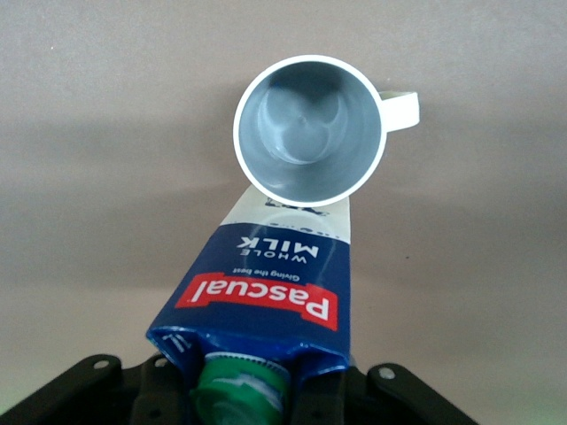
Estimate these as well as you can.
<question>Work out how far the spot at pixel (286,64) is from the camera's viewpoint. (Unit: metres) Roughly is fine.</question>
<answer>0.17 m</answer>
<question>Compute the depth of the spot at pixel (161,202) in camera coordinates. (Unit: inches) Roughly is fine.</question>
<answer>12 in</answer>
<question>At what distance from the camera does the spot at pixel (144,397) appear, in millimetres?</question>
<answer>94 mm</answer>
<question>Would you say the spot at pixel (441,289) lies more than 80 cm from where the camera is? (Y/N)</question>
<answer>N</answer>
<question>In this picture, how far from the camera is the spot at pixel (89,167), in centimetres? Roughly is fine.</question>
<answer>29 cm</answer>
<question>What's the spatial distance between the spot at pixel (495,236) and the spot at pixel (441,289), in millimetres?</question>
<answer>68 mm</answer>
